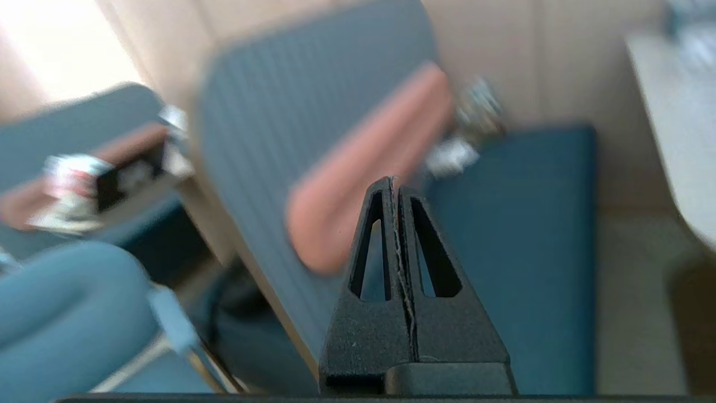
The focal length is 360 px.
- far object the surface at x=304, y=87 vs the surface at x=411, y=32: surface at x=411, y=32
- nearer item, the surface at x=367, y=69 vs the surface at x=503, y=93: surface at x=367, y=69
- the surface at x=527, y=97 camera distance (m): 1.386
